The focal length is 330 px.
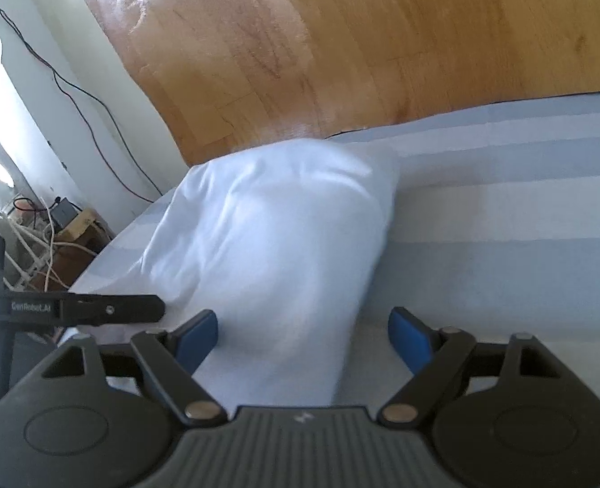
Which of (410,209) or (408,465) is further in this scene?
(410,209)

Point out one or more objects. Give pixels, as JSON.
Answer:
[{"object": "power strip", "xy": [37, 263]}]

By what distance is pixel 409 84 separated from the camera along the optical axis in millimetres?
344

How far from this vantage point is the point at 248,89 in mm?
457

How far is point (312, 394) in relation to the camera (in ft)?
0.403

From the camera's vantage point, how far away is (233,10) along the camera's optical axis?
37.5 centimetres

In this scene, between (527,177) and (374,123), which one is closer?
(527,177)

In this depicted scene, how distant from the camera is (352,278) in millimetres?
142

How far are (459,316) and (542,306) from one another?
0.045m

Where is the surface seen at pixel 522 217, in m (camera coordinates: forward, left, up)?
(0.183, -0.145, 0.017)

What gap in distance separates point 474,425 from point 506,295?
128 millimetres

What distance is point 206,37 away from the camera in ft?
1.376

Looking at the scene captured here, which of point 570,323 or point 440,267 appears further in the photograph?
point 440,267

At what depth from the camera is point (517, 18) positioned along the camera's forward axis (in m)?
0.225

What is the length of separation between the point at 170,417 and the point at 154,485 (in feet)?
0.066

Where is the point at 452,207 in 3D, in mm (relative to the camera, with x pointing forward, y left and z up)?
(227, -112, 27)

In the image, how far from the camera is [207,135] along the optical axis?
55.1 centimetres

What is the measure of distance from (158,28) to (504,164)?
0.538m
